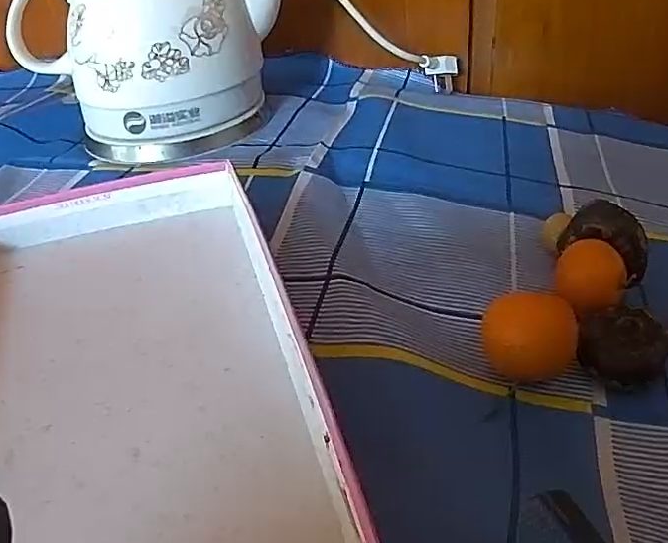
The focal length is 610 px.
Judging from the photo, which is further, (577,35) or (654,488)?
(577,35)

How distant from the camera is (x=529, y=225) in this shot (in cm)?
35.8

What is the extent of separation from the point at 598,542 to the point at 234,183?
0.284 meters

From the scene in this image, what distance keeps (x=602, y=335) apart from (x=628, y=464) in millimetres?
58

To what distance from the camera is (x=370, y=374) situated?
0.247 metres

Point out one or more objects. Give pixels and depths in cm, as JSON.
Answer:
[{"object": "pink-rimmed tray", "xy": [107, 415], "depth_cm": 23.1}]

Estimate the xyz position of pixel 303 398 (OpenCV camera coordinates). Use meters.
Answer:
(-0.012, 0.049, 0.232)

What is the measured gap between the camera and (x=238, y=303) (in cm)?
28.8

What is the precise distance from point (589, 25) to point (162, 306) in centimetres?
46.6

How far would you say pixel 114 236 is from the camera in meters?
0.341

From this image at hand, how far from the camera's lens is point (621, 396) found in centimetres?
24.7

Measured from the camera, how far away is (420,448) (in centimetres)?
21.8

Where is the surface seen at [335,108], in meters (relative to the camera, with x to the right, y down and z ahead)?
(0.003, -0.136, 0.500)

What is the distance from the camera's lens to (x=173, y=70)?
1.299ft

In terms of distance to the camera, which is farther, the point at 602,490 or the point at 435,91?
the point at 435,91

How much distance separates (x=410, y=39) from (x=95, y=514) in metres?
0.501

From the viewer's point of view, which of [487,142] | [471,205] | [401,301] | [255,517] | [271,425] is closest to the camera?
[255,517]

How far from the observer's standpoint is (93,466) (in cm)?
21.0
